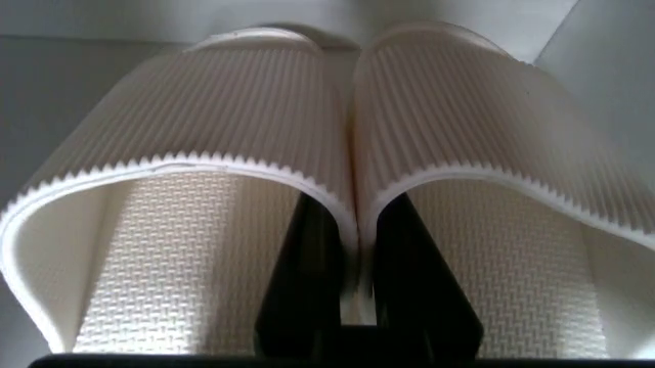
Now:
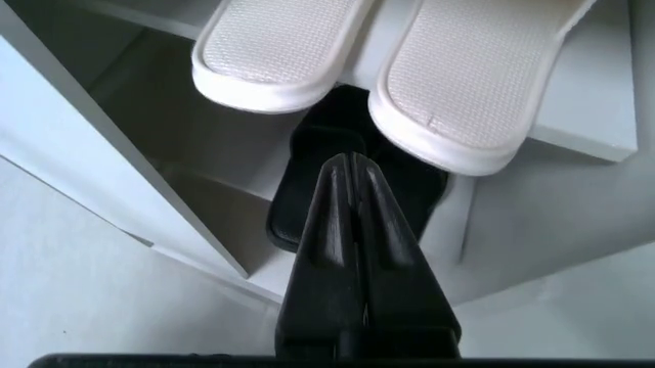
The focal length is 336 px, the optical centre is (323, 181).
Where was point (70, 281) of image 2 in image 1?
out of view
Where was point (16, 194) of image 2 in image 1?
out of view
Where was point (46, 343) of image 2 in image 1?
out of view
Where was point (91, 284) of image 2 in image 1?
out of view
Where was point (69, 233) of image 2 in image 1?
out of view
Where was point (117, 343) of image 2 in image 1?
out of view
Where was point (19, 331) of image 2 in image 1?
out of view
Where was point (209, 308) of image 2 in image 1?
out of view
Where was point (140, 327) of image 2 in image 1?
out of view
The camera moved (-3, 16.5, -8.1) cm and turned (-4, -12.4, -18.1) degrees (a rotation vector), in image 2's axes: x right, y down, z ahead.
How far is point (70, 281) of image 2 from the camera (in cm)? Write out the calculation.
In image 1: out of view, so can't triangulate
Estimated depth ≈ 74.3 cm
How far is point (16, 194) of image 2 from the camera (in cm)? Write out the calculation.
In image 1: out of view, so can't triangulate
Estimated depth ≈ 84.7 cm
